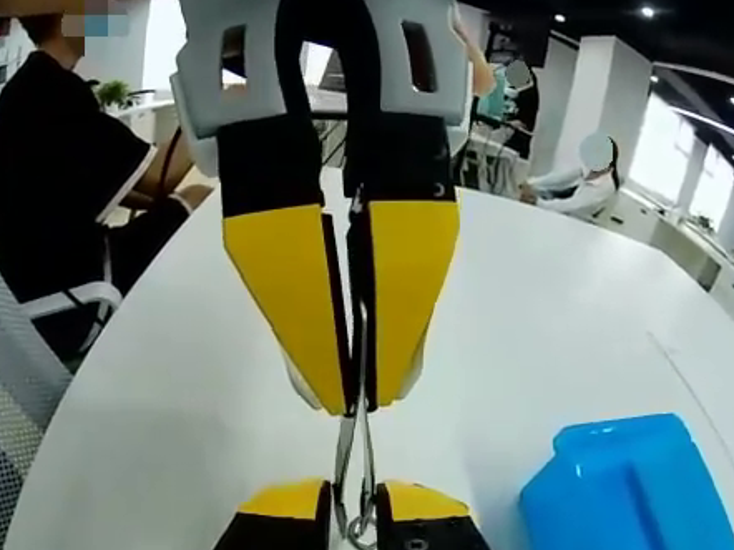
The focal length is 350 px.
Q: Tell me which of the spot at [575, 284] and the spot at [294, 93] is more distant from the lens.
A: spot at [575, 284]
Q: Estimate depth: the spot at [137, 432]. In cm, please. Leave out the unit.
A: 14.3
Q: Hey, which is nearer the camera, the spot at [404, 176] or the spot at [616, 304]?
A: spot at [404, 176]
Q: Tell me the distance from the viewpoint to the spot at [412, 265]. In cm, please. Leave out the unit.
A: 7.3
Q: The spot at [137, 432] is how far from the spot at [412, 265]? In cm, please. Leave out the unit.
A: 17.1
